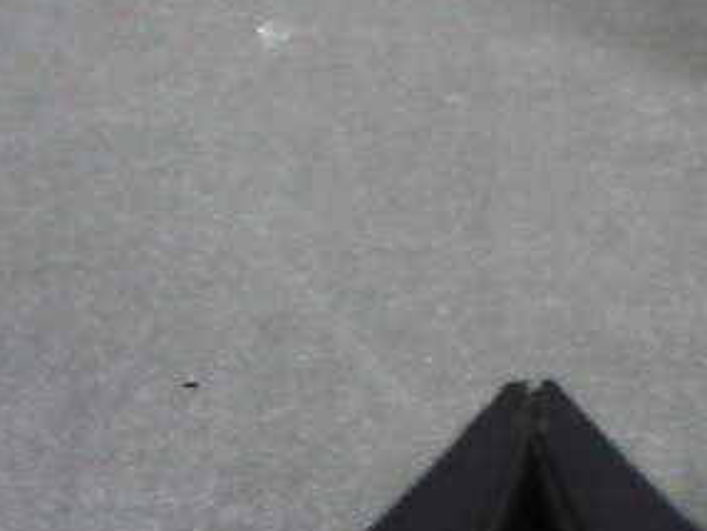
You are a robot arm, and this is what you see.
As seen in the photo, which lies farther from the camera: the surface at x=591, y=199 or the surface at x=561, y=75?
Options: the surface at x=561, y=75 | the surface at x=591, y=199
Answer: the surface at x=561, y=75
how far apart the surface at x=646, y=251 and the surface at x=6, y=420
Options: 4.4 cm | 9.1 cm | 18.8 cm
Answer: 18.8 cm
Find the distance between the surface at x=368, y=60 and the camera.
Options: 13.2 cm | 43.7 cm | 24.0 cm
Answer: 43.7 cm
What is the distance between the camera and the surface at x=6, y=420?
Options: 6.3 cm | 28.8 cm | 13.5 cm
Answer: 28.8 cm
Is the surface at x=646, y=251 more distant from the camera than 20 cm?
Options: Yes | No
Answer: Yes
How far does the surface at x=561, y=75 sit from the surface at x=368, y=60?
Options: 13.7 cm | 24.4 cm | 7.6 cm | 43.5 cm
Answer: 7.6 cm
The surface at x=80, y=13 closer than the surface at x=60, y=184?
Options: No | Yes
Answer: No
